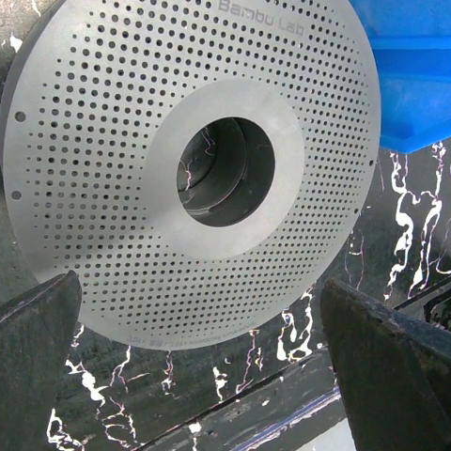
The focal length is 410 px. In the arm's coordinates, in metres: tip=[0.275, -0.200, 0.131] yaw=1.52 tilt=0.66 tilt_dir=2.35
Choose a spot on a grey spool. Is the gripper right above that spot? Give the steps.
Grey spool: at (223, 89)
Going straight down, the gripper lands at: (150, 231)
Error right in the picture ≈ 0.037 m
Error up in the picture ≈ 0.061 m
Picture right, in the arm's axes = (cos(yaw), sin(yaw)) = (cos(1.52), sin(1.52)) = (0.051, 0.999)
Picture up, in the arm's axes = (-sin(yaw), cos(yaw)) = (-0.999, 0.051)
Move = error right × picture right + error up × picture up = 0.037 × (0.051, 0.999) + 0.061 × (-0.999, 0.051) = (-0.059, 0.040) m
Goal = tip + move = (0.275, -0.200) + (-0.059, 0.040) = (0.216, -0.160) m
Length of the move = √((-0.059)² + 0.040²) = 0.071 m
Lined up (within 0.02 m)? 0.071 ≥ 0.02, so no
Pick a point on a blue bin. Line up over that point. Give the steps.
Blue bin: at (449, 44)
Going straight down, the gripper lands at: (150, 231)
Error right in the picture ≈ 0.143 m
Error up in the picture ≈ 0.081 m
Picture right, in the arm's axes = (cos(yaw), sin(yaw)) = (cos(1.52), sin(1.52)) = (0.051, 0.999)
Picture up, in the arm's axes = (-sin(yaw), cos(yaw)) = (-0.999, 0.051)
Move = error right × picture right + error up × picture up = 0.143 × (0.051, 0.999) + 0.081 × (-0.999, 0.051) = (-0.074, 0.147) m
Goal = tip + move = (0.275, -0.200) + (-0.074, 0.147) = (0.201, -0.053) m
Length of the move = √((-0.074)² + 0.147²) = 0.165 m
Lined up before the move (within 0.02 m)? 0.165 ≥ 0.02, so no
